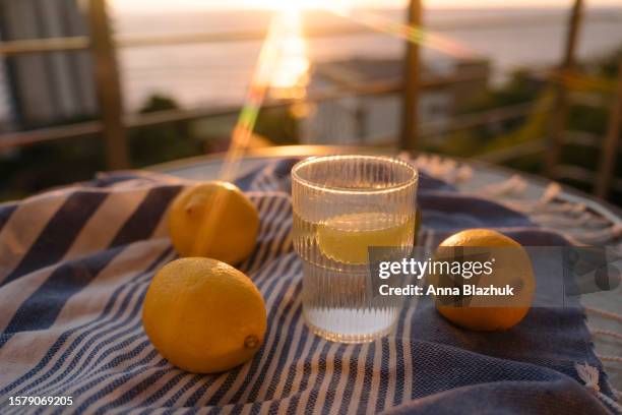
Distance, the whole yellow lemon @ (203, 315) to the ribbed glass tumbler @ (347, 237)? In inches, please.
3.7 inches.
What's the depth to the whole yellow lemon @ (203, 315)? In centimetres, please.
41.6 centimetres.
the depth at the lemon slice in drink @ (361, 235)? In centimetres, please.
44.8 centimetres.
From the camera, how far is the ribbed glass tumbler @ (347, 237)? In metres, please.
0.452 metres.
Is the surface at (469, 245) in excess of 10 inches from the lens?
Yes.
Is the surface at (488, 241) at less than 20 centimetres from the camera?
No.
